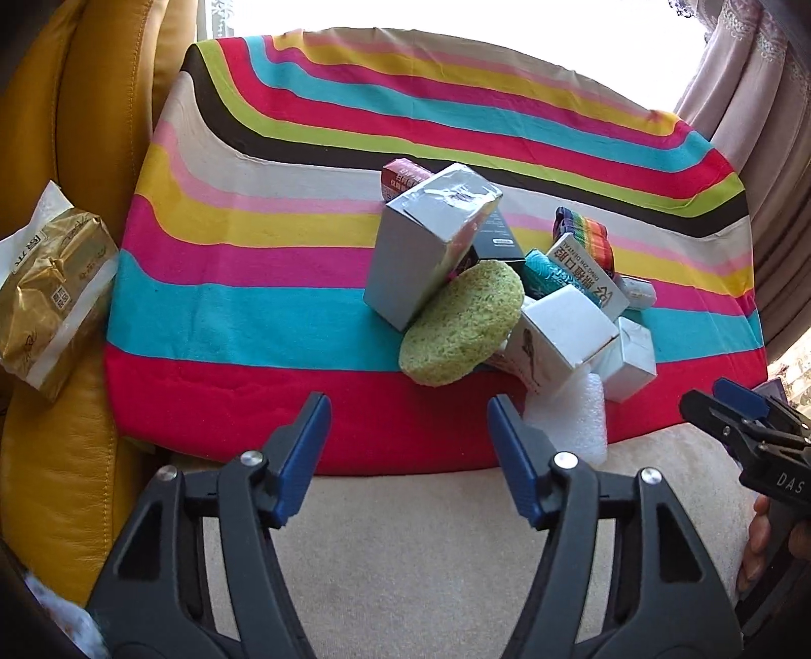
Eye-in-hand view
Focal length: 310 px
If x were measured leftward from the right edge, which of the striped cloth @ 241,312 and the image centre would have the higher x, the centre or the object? the object
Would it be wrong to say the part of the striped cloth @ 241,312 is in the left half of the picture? no
